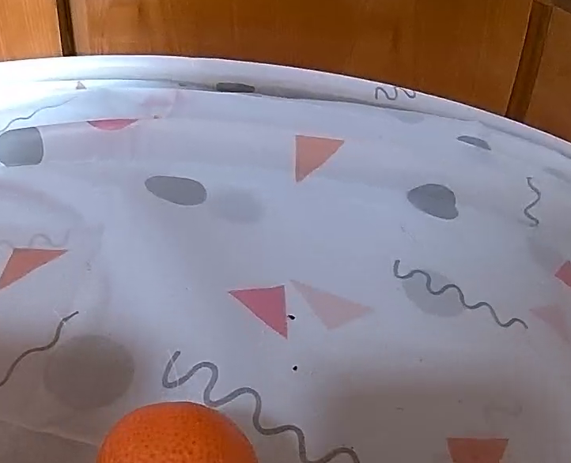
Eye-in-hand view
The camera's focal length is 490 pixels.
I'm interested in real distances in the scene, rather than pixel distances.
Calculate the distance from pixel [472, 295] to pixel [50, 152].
Close to 231mm.
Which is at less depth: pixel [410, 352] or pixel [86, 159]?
It looks like pixel [410, 352] is nearer.
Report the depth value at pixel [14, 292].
The depth is 171mm.
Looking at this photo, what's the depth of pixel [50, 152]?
About 252mm.
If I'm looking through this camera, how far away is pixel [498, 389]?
It's 168mm away.
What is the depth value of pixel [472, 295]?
216mm or so.
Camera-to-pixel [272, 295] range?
Around 190mm.
